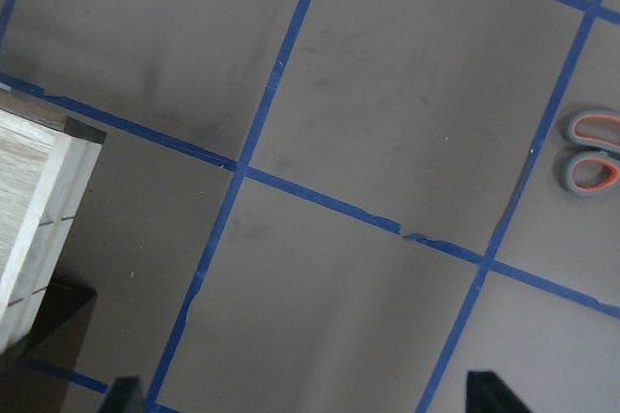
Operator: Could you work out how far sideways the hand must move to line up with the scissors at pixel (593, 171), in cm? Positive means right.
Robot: +28.2
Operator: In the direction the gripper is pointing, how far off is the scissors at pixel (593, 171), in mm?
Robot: 322
